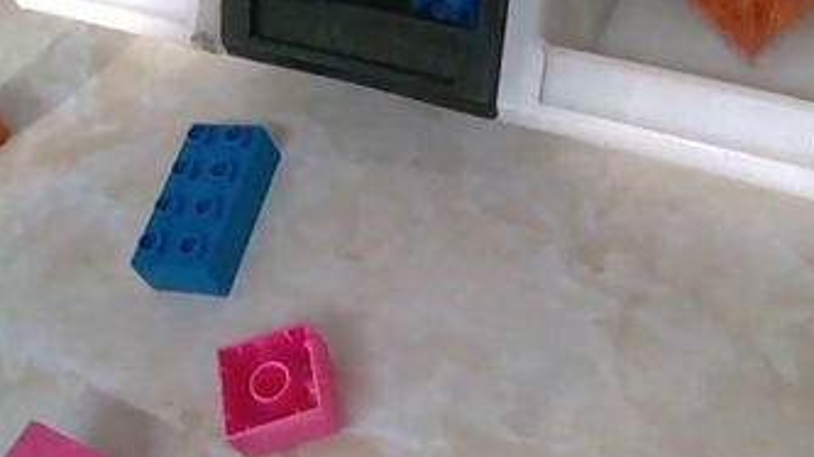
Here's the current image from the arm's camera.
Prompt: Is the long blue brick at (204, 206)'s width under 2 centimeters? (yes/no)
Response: No.

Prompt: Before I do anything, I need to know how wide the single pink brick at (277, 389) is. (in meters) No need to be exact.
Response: Just about 0.04 meters.

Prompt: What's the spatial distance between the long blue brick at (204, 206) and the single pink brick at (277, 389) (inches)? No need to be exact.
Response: I'd say 3 inches.

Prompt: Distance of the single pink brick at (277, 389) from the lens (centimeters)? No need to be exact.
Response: Around 30 centimeters.

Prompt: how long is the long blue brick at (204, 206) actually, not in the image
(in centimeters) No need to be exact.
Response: About 7 centimeters, I think.

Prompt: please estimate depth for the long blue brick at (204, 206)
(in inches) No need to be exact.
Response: The depth is 14 inches.

